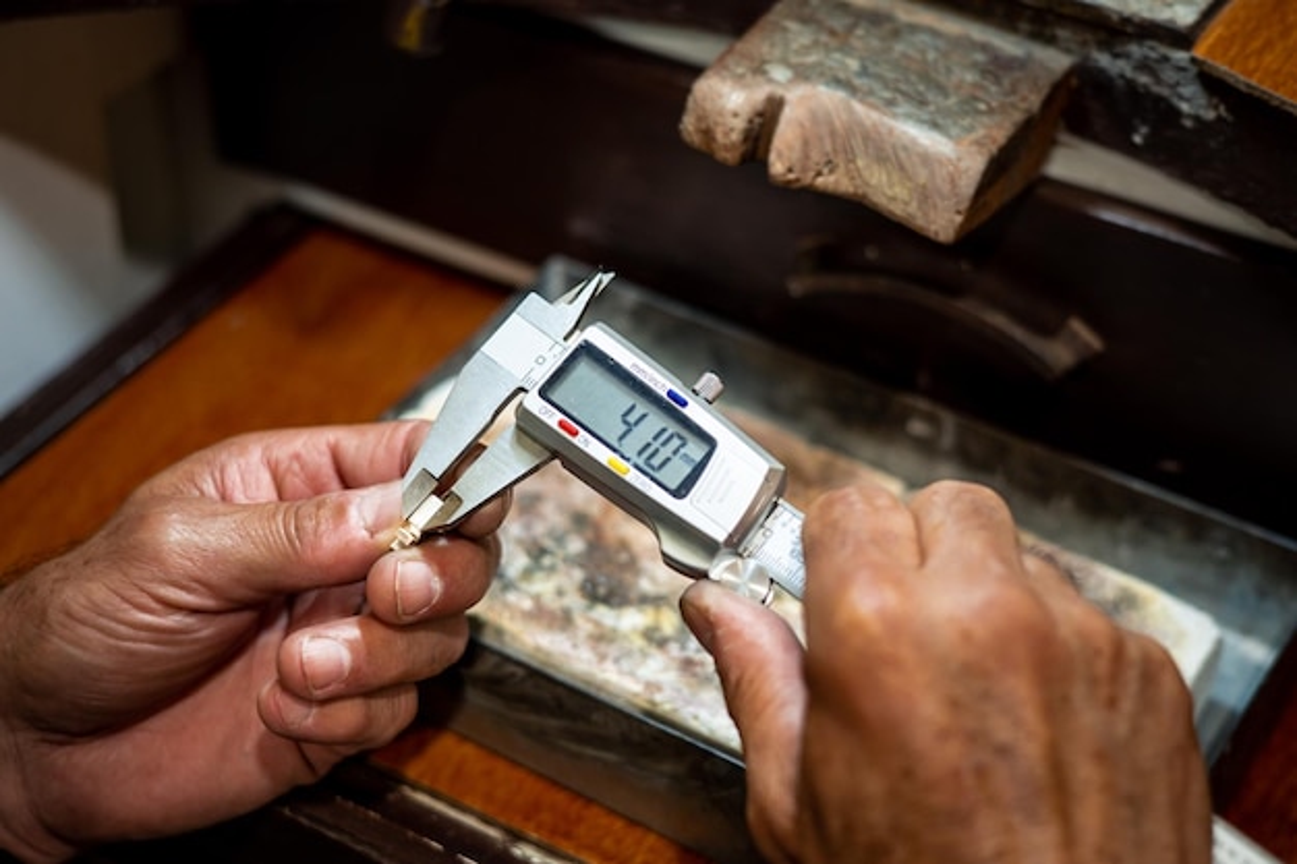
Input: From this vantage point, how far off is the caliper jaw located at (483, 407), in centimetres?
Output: roughly 52.9 centimetres
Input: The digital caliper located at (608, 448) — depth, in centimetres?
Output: roughly 52.1 centimetres
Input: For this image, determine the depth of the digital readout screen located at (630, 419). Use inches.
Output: roughly 20.6 inches
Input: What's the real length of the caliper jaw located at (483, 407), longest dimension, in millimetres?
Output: roughly 79 millimetres
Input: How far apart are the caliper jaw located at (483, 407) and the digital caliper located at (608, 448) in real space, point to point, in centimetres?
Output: roughly 3.1 centimetres
